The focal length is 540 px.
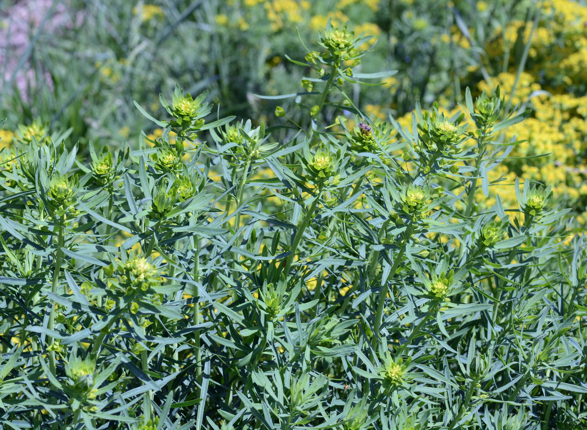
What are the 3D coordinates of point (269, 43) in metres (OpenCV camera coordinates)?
(-0.21, -1.51, 4.70)

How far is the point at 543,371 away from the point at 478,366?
0.37m

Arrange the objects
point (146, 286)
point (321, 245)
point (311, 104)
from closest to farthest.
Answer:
1. point (146, 286)
2. point (321, 245)
3. point (311, 104)

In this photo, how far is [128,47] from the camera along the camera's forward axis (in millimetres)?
4680

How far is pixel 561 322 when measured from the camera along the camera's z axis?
1.42 m

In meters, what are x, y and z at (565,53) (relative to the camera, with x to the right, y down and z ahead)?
(2.27, -1.34, 4.47)

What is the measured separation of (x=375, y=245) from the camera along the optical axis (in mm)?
1087

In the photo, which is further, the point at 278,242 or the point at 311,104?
the point at 311,104

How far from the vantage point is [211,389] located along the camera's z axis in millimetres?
1360

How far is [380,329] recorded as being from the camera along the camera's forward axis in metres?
1.23

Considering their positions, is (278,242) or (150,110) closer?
(278,242)

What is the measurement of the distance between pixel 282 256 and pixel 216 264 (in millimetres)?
219

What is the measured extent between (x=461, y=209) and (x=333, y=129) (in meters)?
2.12

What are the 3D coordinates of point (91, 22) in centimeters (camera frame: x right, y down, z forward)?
(-206, -196, 546)

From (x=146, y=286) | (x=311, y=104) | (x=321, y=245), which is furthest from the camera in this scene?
(x=311, y=104)

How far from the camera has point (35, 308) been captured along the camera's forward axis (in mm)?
1200

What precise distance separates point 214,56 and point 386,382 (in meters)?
4.02

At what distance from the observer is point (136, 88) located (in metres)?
4.63

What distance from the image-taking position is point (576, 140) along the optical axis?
368 cm

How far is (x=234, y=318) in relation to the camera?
1.11 meters

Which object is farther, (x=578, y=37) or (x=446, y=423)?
(x=578, y=37)

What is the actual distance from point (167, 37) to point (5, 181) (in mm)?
3377

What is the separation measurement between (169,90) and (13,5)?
3035mm
